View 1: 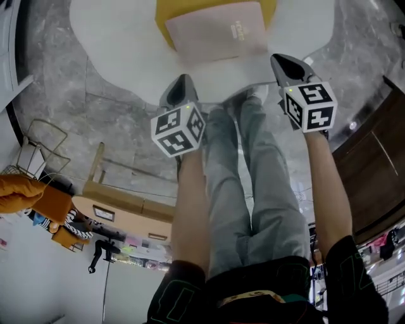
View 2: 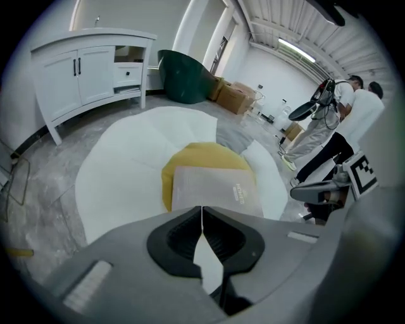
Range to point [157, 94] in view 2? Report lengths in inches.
51.6 inches.
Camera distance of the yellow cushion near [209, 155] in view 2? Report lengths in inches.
15.0 inches.
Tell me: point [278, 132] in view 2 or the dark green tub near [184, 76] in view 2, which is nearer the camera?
The dark green tub near [184, 76] in view 2.
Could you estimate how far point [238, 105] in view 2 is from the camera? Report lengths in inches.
69.6 inches.
